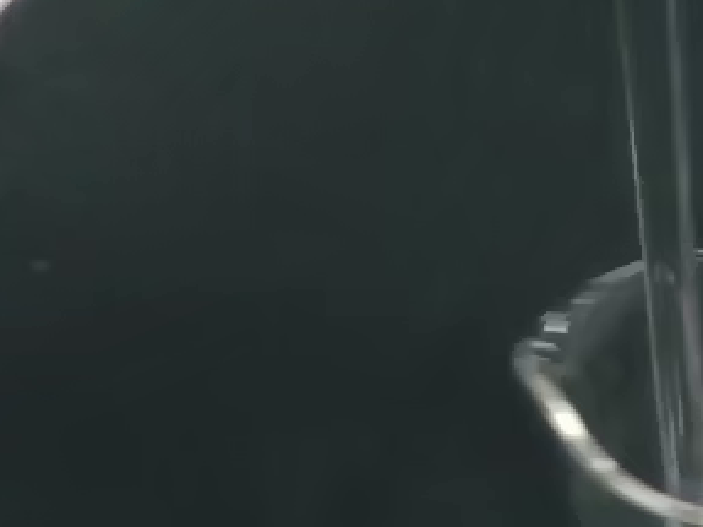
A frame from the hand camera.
Of the two, the spot at (630, 160) and the spot at (447, 471), the one nearest the camera is the spot at (447, 471).
Relative to the camera, the spot at (23, 229) sits at a depth of 49.8 cm.
The z-distance from the camera to the spot at (498, 425) is 41.2 cm.
The camera sees the spot at (589, 344) at a depth of 31.8 cm.
The distance from the camera to the spot at (82, 290) is 47.4 cm.
The distance from the camera to the spot at (140, 155) is 51.3 cm.
